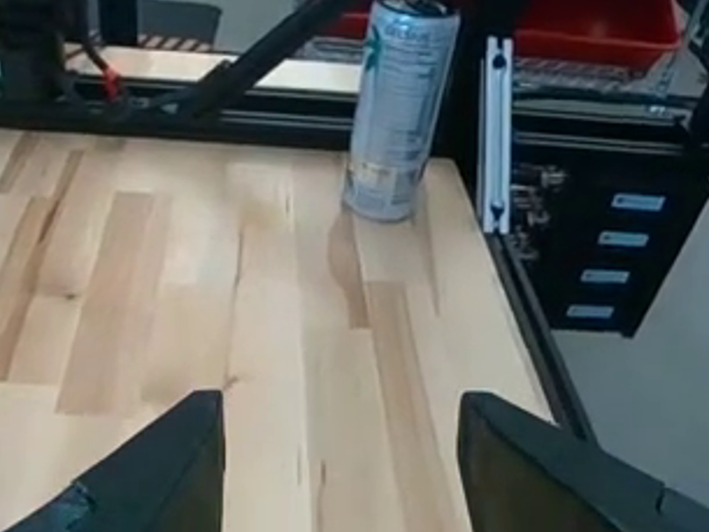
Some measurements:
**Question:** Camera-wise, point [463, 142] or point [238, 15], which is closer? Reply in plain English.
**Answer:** Point [463, 142].

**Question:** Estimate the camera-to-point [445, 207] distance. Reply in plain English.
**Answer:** Around 59.4 cm.

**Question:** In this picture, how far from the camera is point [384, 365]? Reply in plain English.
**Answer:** Roughly 44.7 cm.

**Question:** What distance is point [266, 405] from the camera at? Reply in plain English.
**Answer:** Depth: 40.7 cm.

